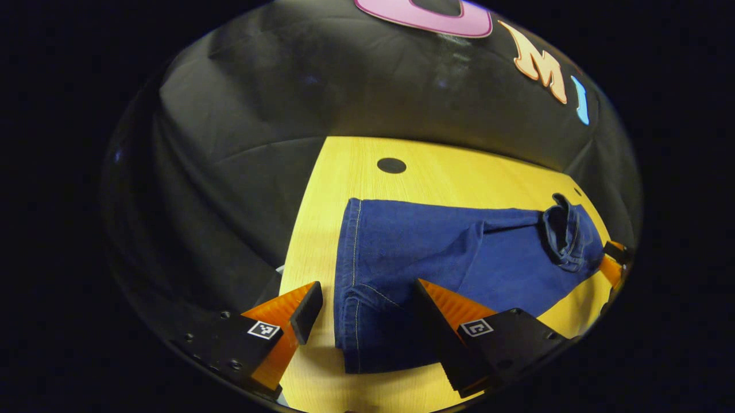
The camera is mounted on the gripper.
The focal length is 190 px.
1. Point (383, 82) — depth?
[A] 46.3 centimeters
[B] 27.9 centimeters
[B]
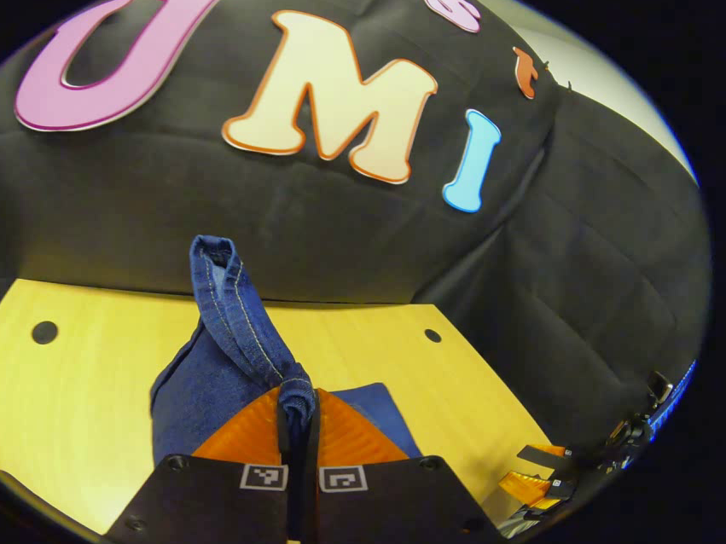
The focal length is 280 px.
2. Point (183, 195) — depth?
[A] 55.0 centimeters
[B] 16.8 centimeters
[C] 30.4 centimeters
[C]
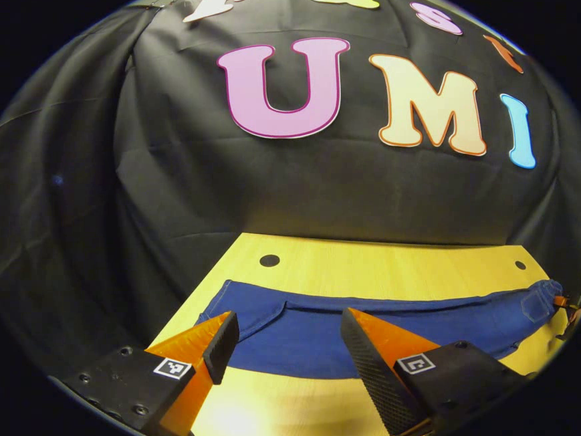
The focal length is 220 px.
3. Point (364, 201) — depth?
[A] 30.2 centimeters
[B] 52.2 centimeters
[B]
